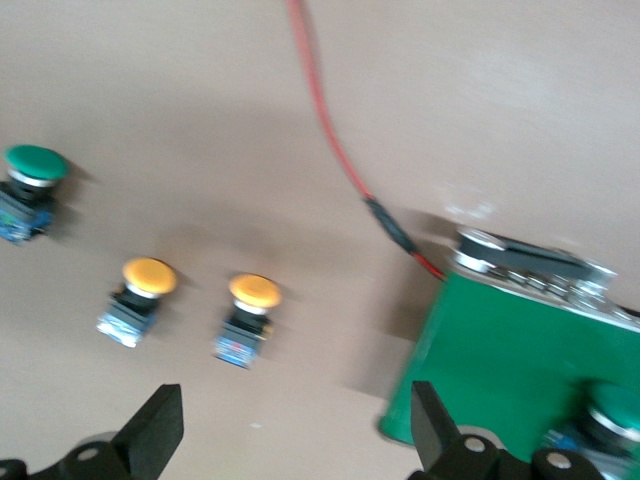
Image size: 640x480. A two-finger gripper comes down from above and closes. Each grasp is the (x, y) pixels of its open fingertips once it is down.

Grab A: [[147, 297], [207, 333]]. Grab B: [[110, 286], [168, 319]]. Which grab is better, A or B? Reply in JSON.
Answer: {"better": "B", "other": "finger_hits_object"}

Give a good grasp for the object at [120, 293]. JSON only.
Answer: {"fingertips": [[113, 278], [171, 312]]}

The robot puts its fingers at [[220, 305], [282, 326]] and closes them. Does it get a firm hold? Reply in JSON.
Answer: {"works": true}

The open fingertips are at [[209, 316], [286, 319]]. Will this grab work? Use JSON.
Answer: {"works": true}

